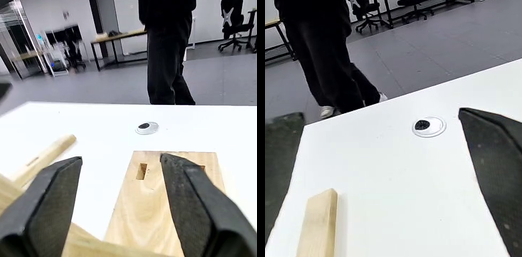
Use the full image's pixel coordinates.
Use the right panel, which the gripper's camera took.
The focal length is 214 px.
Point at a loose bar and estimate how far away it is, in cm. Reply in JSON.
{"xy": [317, 228], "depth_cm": 26.9}
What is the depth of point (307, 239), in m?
0.261
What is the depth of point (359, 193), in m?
0.308
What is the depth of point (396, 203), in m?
0.282
